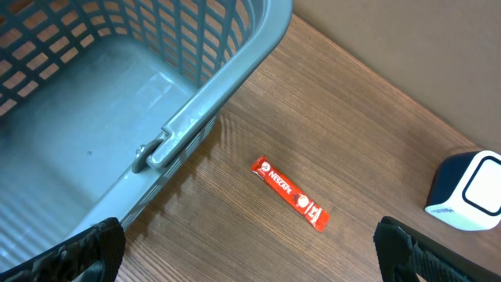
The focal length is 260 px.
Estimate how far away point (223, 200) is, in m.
0.408
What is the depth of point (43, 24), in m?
0.315
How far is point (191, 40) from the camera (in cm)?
31.4
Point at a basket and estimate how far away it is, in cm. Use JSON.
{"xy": [124, 70], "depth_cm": 40.4}
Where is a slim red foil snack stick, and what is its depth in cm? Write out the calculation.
Pixel: (317, 216)
Opposite edges: (256, 161), (325, 224)
Apparent size = √((325 − 256)² + (224 − 161)²) = 93 px
Physical size ≈ 15.5 cm
Depth = focal length × physical size / apparent size = 260 × 15.5 / 93 = 43.3 cm
